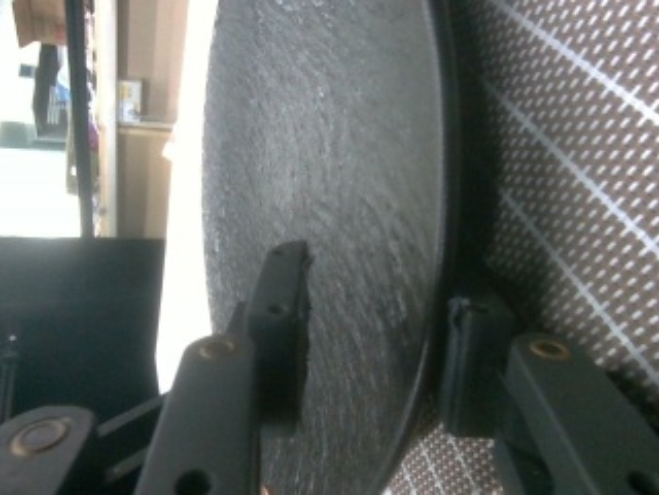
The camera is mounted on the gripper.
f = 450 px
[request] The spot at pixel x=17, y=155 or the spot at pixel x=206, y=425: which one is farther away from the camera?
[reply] I'd go with the spot at pixel x=17, y=155.
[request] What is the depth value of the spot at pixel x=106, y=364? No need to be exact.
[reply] The spot at pixel x=106, y=364 sits about 1.6 m away.
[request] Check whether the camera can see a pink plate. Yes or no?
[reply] no
